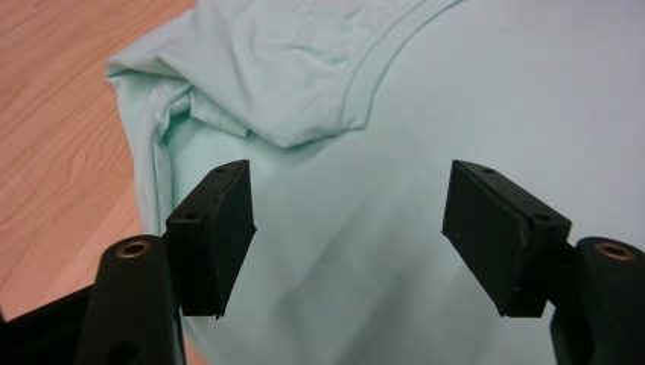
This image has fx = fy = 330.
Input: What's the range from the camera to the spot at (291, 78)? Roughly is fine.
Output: around 175 mm
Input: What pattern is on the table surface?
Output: Wood grain
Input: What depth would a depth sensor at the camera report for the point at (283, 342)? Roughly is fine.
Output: around 122 mm
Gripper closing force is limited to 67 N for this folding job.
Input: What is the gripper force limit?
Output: The gripper force limit is 67 N.
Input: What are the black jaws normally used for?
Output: They are used for gripping and holding objects.
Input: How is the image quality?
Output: Slightly soft and grainy
